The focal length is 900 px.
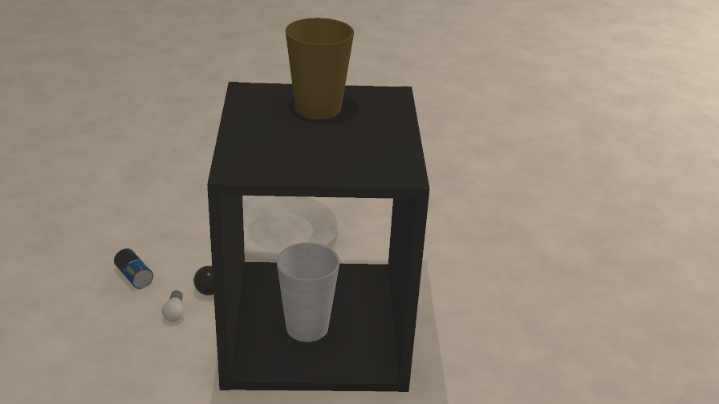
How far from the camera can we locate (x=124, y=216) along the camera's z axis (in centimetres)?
144.8

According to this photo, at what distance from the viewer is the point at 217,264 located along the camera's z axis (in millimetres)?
1026

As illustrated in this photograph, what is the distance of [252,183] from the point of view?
972mm

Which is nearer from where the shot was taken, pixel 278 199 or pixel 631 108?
pixel 278 199

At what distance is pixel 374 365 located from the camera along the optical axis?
1.168 metres

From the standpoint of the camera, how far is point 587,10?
2.297m

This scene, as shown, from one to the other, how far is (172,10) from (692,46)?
1.247 metres

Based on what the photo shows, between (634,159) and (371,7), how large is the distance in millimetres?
857

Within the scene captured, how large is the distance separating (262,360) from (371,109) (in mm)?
355

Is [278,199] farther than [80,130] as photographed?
No

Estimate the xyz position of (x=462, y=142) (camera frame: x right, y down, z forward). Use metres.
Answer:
(0.195, -0.113, 1.698)

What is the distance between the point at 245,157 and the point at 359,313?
33.9 cm

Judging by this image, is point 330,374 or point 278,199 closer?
point 330,374

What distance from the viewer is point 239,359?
45.92 inches

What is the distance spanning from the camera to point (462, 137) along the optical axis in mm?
1713

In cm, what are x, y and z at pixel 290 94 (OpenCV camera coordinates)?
(-8.8, -13.8, 115.2)

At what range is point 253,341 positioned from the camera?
1.195 m
